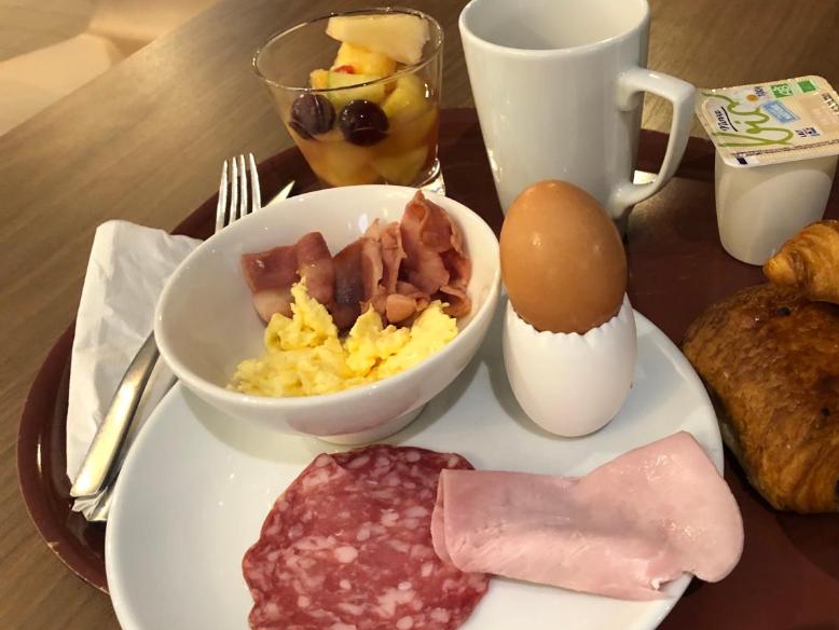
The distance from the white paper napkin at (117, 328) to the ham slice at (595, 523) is 8.5 inches.
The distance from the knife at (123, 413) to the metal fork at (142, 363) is 1.0 inches.
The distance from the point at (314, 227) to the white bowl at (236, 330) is 2.1 inches.
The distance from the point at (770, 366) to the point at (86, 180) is 14.8 inches.
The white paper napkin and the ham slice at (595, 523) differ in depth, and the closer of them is the ham slice.
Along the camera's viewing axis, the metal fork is 15.9 inches out.
